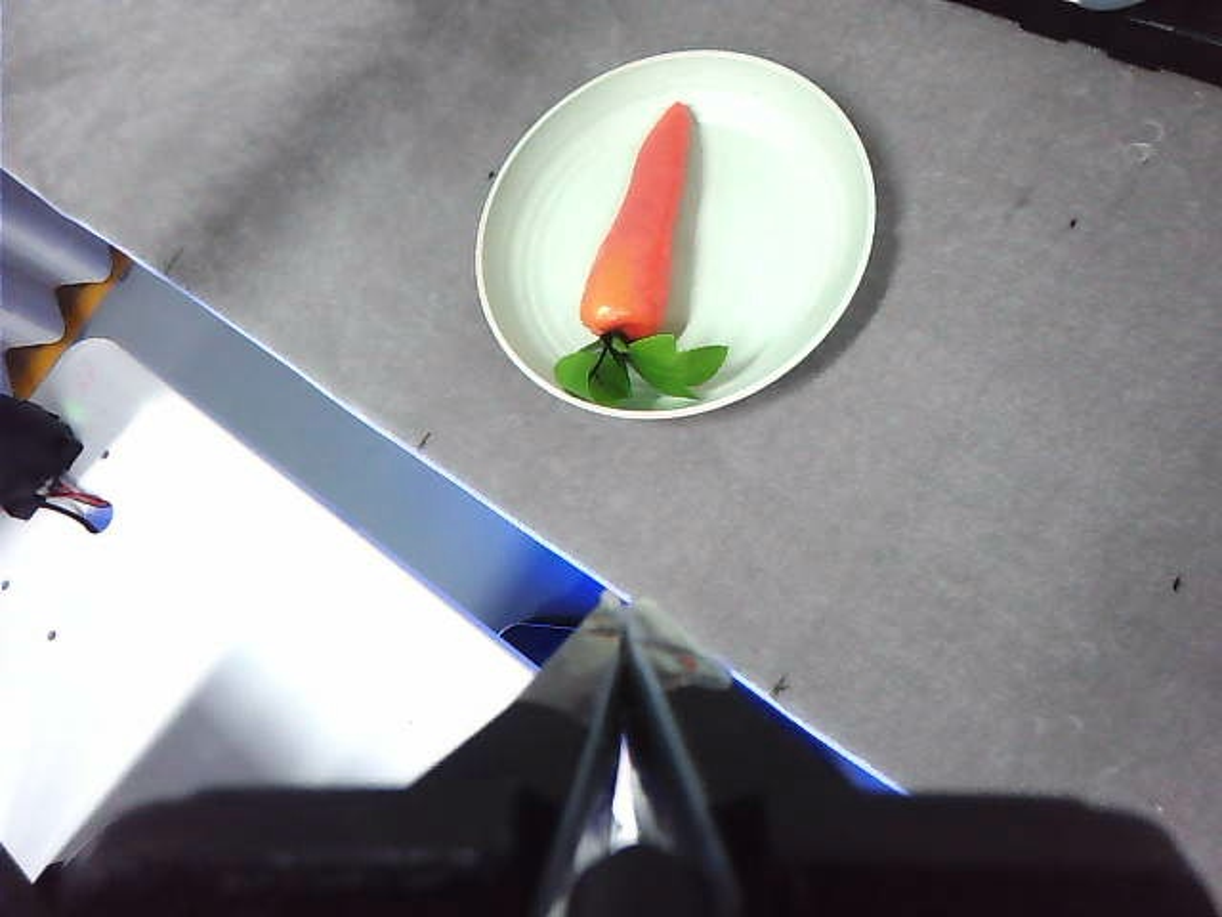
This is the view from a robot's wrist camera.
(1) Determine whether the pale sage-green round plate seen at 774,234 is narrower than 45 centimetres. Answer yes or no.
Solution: Yes
